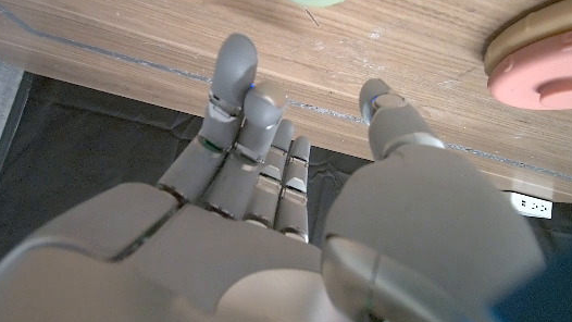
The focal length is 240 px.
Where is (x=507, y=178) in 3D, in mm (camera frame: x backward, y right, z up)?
(-575, 507, -38)

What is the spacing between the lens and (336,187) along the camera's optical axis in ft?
2.171

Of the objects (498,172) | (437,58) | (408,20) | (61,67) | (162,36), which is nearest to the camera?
(408,20)

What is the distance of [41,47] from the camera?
38.6 centimetres

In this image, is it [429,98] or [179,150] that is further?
[179,150]

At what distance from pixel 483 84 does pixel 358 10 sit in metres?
0.158

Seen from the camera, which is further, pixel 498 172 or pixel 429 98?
pixel 498 172

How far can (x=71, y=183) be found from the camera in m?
0.555

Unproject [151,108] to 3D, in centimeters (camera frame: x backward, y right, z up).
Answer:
(-58.5, -33.0, 11.9)

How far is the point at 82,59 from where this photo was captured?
1.319 feet

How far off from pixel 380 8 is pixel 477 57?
0.102 meters

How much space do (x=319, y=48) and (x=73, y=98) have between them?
2.072ft

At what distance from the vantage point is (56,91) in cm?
56.5

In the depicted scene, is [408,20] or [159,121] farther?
[159,121]

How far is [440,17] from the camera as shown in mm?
184

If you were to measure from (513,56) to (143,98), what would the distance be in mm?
621

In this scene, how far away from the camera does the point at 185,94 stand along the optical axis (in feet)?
1.523

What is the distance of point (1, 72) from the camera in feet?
1.706

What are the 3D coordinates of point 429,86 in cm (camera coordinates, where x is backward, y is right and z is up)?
(-27.4, 15.7, 7.6)

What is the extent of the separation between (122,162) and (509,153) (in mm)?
785

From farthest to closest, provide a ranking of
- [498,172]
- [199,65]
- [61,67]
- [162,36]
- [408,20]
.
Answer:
[498,172], [61,67], [199,65], [162,36], [408,20]

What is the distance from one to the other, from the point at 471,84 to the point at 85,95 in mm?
744

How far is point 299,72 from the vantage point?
299mm
